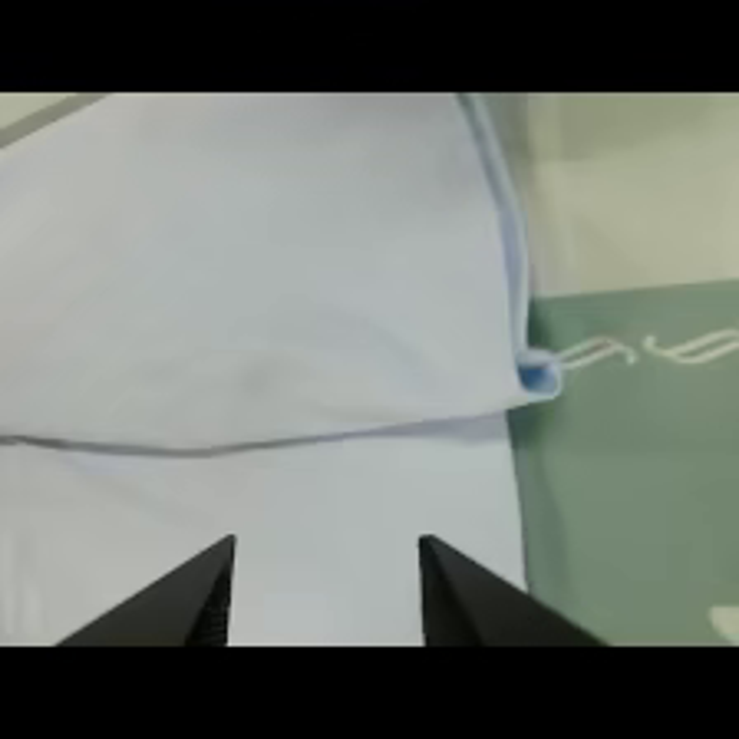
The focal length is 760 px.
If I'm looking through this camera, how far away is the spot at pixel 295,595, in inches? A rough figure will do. 14 inches
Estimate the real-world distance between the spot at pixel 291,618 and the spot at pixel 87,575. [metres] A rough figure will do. 0.14 metres
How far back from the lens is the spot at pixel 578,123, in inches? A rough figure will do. 9 inches
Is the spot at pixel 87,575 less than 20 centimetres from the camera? No
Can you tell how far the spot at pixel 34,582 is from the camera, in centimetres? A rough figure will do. 44 centimetres
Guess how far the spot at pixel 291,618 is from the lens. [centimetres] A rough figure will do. 37 centimetres
